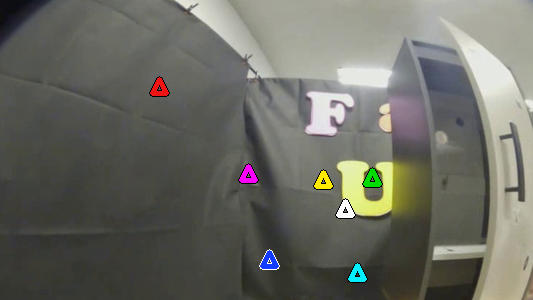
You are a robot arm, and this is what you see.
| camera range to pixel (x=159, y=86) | 3.2 ft |
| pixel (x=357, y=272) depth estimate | 3.4 ft |
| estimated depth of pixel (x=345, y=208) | 4.0 ft |
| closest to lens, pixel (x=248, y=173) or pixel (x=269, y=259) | Pixel (x=269, y=259) |
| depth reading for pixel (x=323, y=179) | 4.3 ft |
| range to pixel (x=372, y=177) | 4.2 ft |
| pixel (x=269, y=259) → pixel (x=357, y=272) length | 1.6 ft |
